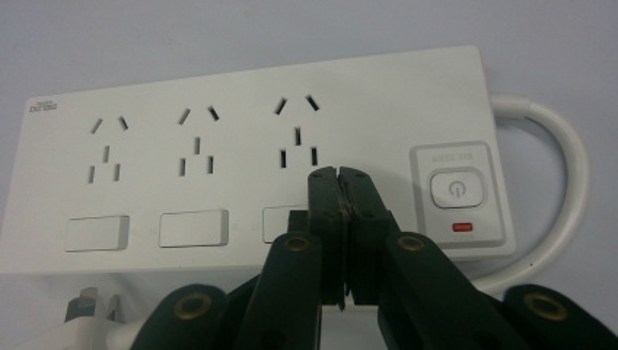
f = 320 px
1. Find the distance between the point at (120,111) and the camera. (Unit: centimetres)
14.9 centimetres
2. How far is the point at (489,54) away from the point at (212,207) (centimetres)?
14.6 centimetres
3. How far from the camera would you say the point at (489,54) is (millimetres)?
150 millimetres
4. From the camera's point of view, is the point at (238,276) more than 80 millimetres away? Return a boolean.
true
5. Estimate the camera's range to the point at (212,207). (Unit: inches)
5.1 inches
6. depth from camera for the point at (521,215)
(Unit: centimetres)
13.2 centimetres
